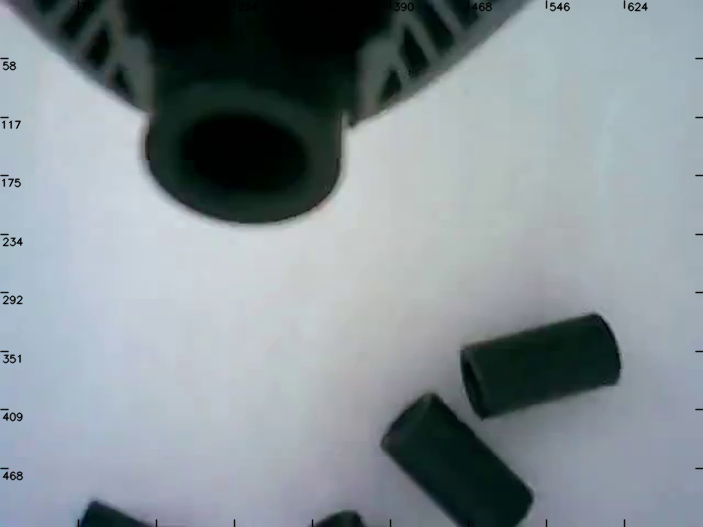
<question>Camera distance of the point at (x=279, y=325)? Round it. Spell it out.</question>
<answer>twenty-eight centimetres</answer>
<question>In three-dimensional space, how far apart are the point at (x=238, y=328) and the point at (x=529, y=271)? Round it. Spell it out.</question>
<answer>seventeen centimetres</answer>
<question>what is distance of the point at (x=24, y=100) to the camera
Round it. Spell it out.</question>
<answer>thirty centimetres</answer>
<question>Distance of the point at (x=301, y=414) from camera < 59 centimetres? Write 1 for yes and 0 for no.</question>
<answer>1</answer>
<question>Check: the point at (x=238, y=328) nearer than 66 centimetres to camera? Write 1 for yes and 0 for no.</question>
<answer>1</answer>
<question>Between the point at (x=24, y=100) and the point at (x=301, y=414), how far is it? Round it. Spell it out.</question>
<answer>twenty-five centimetres</answer>
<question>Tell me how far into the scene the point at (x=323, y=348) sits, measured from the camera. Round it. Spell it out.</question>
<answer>twenty-eight centimetres</answer>
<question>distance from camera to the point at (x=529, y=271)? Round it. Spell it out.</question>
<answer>twenty-seven centimetres</answer>
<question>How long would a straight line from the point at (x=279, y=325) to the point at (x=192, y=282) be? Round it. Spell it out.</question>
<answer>six centimetres</answer>
